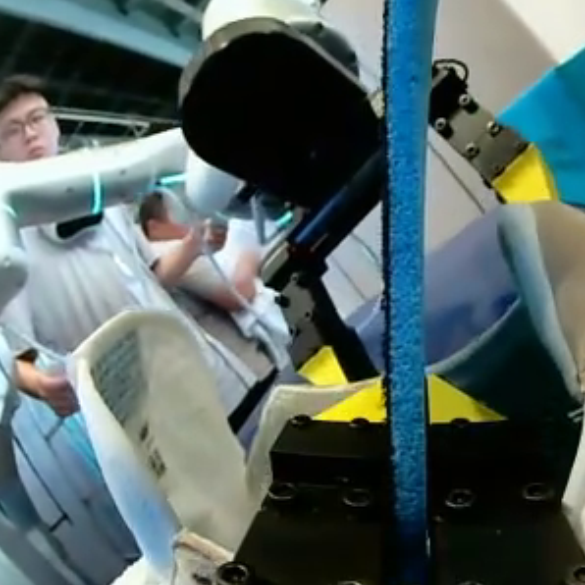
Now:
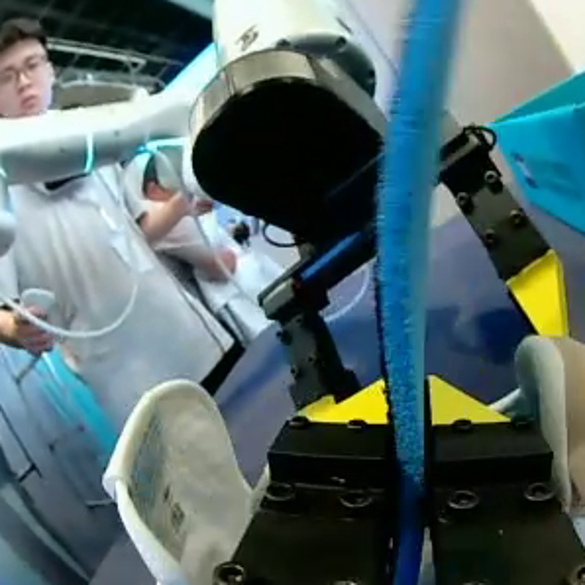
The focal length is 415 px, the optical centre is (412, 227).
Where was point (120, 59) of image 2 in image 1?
[124, 124]
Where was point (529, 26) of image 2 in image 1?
[517, 37]
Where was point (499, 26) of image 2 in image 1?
[489, 42]
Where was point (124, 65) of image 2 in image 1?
[128, 129]
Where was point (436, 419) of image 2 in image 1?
on the gripper
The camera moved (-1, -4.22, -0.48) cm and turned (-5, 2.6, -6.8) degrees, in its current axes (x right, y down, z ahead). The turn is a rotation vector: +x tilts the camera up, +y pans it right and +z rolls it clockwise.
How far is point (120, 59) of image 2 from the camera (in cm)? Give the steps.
In image 1: (124, 124)
Lens distortion: too large to triangulate
Depth ~ 512.9 cm
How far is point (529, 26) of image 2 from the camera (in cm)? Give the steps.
In image 1: (517, 37)
Lens distortion: too large to triangulate
Depth ~ 146.7 cm
